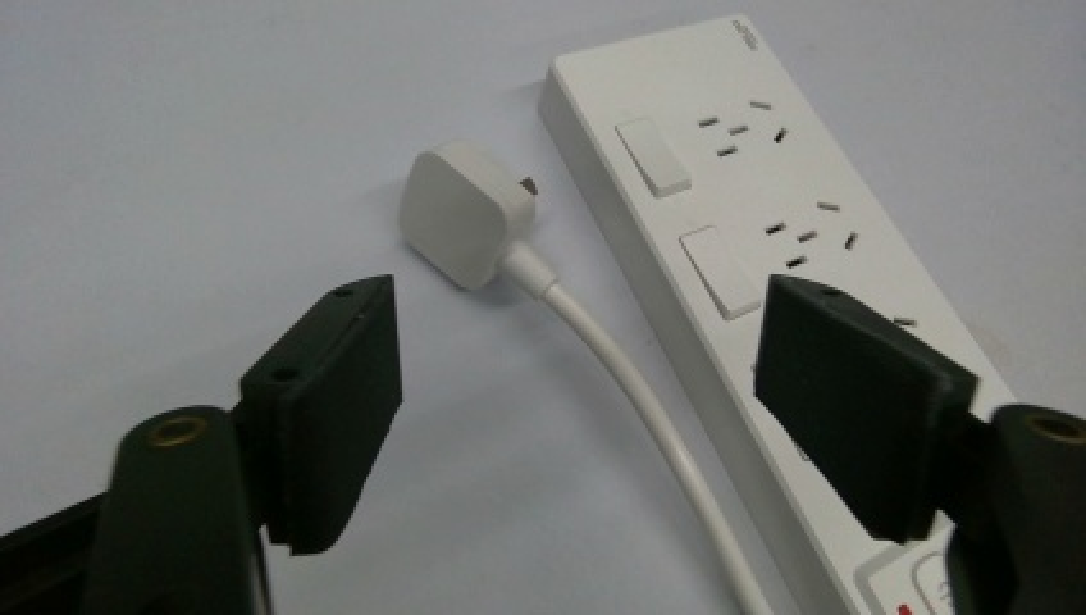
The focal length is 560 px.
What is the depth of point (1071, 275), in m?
0.222
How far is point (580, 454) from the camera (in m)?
0.168
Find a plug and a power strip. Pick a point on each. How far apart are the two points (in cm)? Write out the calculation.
Plug: at (464, 206), depth: about 15.8 cm
Power strip: at (728, 198), depth: about 17.9 cm
Gap in the image plane: about 8.2 cm
Depth gap = 17.9 - 15.8 = 2.1 cm
Distance = sqrt(gap in the image plane^2 + depth gap^2) = sqrt(8.2^2 + 2.1^2) = 8.5 cm
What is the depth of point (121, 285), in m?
0.165
